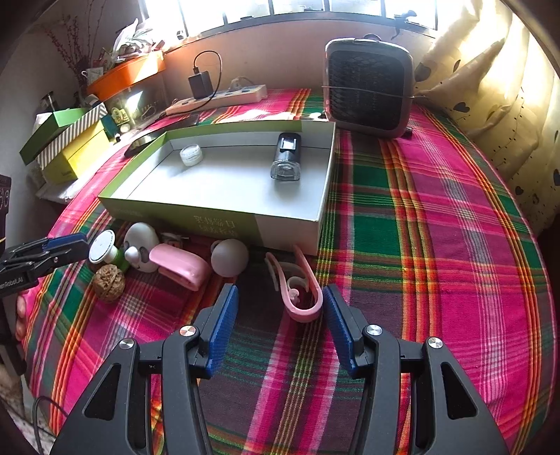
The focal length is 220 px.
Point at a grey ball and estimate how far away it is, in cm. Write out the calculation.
Pixel: (229, 257)
Opposite edges: (229, 238), (230, 277)
Size in the image = √((230 - 229)² + (277 - 238)²) = 39 px
Actual size ≈ 2.5 cm
Depth = focal length · actual size / size in the image = 220 · 2.5 / 39 = 14.1 cm
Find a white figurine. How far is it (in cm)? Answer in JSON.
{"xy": [141, 245], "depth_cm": 14.4}
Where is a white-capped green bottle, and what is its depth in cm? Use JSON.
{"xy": [103, 246], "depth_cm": 13.7}
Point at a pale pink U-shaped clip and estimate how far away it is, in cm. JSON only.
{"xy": [298, 290], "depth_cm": 12.7}
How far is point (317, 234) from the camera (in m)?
0.128
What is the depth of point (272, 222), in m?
0.129
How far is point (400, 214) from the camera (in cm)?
16.1
